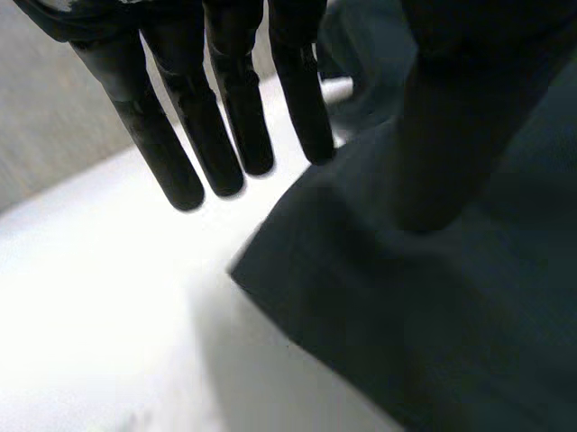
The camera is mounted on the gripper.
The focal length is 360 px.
The photo places the spot at pixel (112, 125) at a depth of 630 mm.
Of the spot at pixel (24, 116) and the spot at pixel (256, 67), the one with the larger depth is the spot at pixel (256, 67).
From where the picture was taken, the spot at pixel (1, 173) is about 597 mm away.
Seen from the camera, the spot at pixel (33, 193) lies at a depth of 627 mm.
Seen from the camera, the spot at pixel (275, 94) lies at a depth of 623 mm.
From the lens, the spot at pixel (72, 94) is about 588 mm away.
